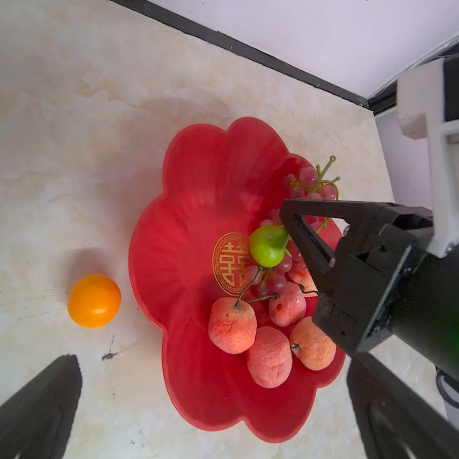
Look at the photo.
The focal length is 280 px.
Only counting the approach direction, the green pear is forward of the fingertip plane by 13.2 cm.
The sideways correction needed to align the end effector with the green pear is 4.8 cm right.
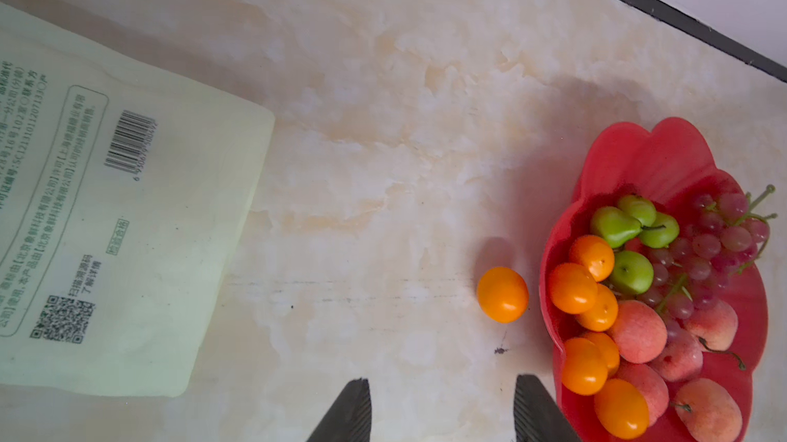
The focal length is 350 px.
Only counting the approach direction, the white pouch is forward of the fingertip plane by 7.0 cm.
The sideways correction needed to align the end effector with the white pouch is 14.2 cm left.
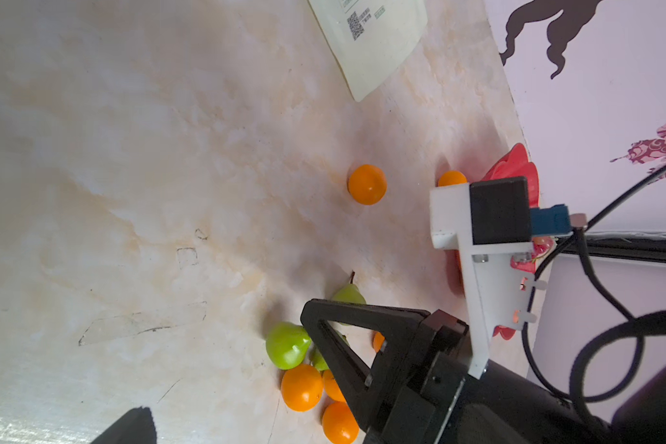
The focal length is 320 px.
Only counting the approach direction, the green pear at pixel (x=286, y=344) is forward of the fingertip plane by 11.2 cm.
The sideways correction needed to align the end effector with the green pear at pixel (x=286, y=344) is 1.0 cm left.
